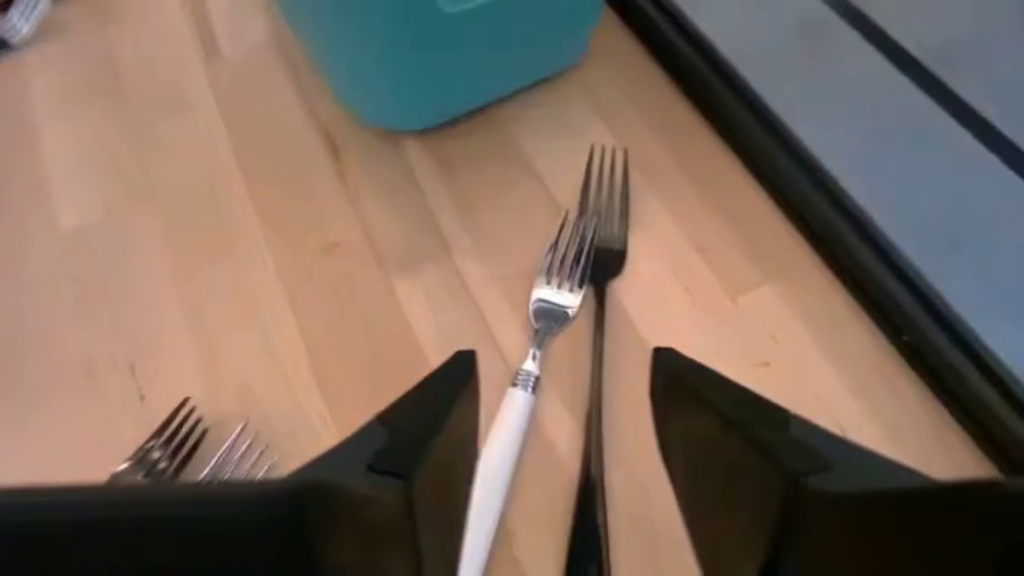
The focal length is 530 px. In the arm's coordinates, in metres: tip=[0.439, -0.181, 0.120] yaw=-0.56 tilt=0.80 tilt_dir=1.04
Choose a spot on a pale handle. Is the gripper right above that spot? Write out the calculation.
Pale handle: at (503, 447)
Spot straight below the gripper: (544, 457)
Gap right in the picture ~ -0.018 m
Gap up in the picture ~ 0.004 m
Picture right, in the arm's axes = (cos(yaw), sin(yaw)) = (cos(-0.56), sin(-0.56)) = (0.847, -0.531)
Picture up, in the arm's axes = (-sin(yaw), cos(yaw)) = (0.531, 0.847)
Move = gap right * picture right + gap up * picture up = -0.018 * (0.847, -0.531) + 0.004 * (0.531, 0.847) = (-0.013, 0.013) m
New position = tip + move = (0.439, -0.181) + (-0.013, 0.013) = (0.426, -0.168) m
Length of the move = sqrt((-0.013)**2 + 0.013**2) = 0.018 m
Lined up (within 0.02 m)? 0.018 < 0.02, so yes
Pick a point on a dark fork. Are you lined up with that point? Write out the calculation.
Dark fork: at (157, 461)
Spot straight below the gripper: (544, 457)
Gap right in the picture ~ -0.164 m
Gap up in the picture ~ -0.002 m
Picture right, in the arm's axes = (cos(yaw), sin(yaw)) = (cos(-0.56), sin(-0.56)) = (0.847, -0.531)
Picture up, in the arm's axes = (-sin(yaw), cos(yaw)) = (0.531, 0.847)
Move = gap right * picture right + gap up * picture up = -0.164 * (0.847, -0.531) + (-0.002) * (0.531, 0.847) = (-0.140, 0.085) m
New position = tip + move = (0.439, -0.181) + (-0.140, 0.085) = (0.299, -0.096) m
Length of the move = sqrt((-0.140)**2 + 0.085**2) = 0.164 m
Lined up (within 0.02 m)? 0.164 >= 0.02, so no
